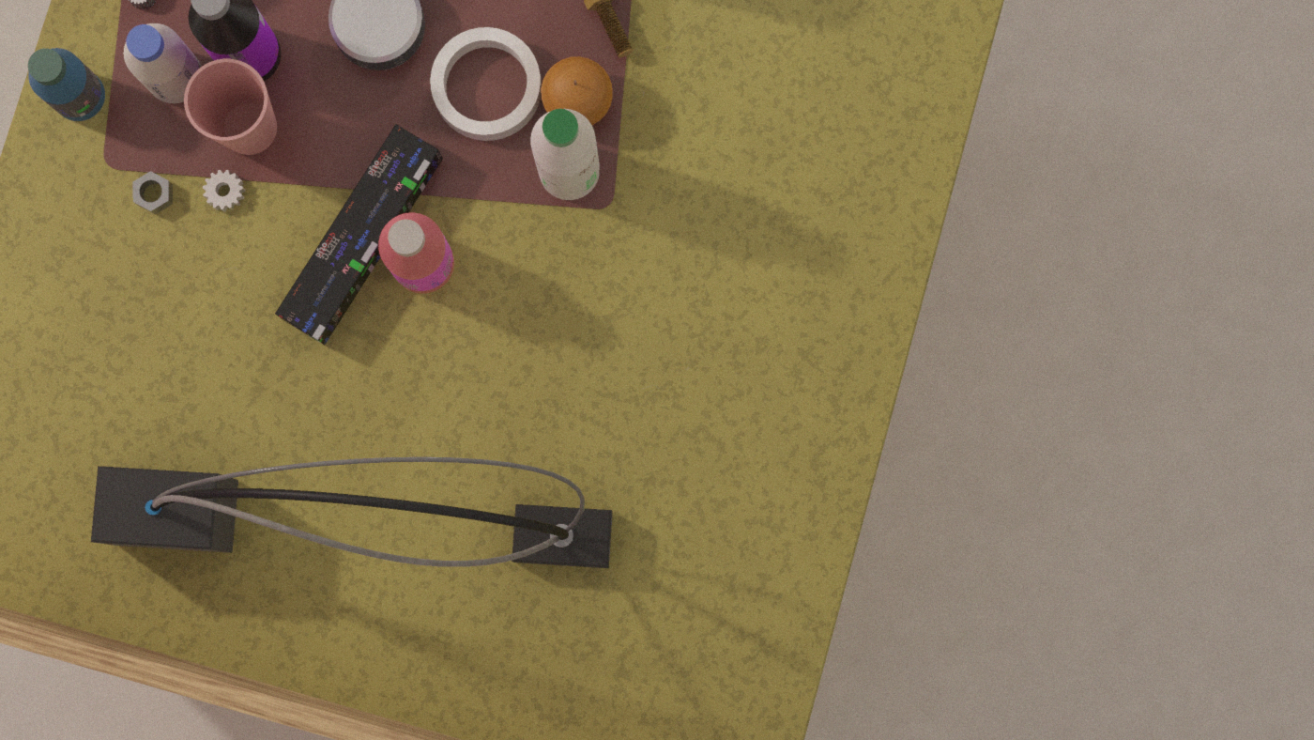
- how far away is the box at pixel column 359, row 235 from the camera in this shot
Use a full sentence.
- The box at pixel column 359, row 235 lies at roughly 1.88 m from the camera.
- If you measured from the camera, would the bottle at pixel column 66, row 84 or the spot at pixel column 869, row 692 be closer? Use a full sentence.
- In the comparison between the bottle at pixel column 66, row 84 and the spot at pixel column 869, row 692, the closer to the camera is the bottle at pixel column 66, row 84.
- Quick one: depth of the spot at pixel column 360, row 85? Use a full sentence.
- From the look of it, the spot at pixel column 360, row 85 is 1.93 m from the camera.
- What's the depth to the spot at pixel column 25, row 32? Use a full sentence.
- The z-distance from the camera to the spot at pixel column 25, row 32 is 2.71 m.
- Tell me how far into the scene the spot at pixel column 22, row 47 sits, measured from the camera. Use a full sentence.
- From the lens, the spot at pixel column 22, row 47 is about 2.70 m away.
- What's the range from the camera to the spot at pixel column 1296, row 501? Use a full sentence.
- From where the picture was taken, the spot at pixel column 1296, row 501 is about 2.63 m away.
